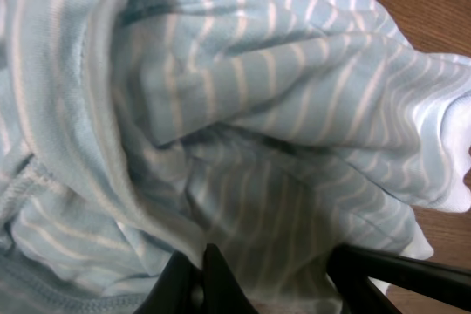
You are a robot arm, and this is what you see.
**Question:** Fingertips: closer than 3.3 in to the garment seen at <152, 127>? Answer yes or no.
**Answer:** yes

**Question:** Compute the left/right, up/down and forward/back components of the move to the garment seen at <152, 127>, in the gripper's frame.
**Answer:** 0.6 in left, 1.6 in up, 0.5 in forward

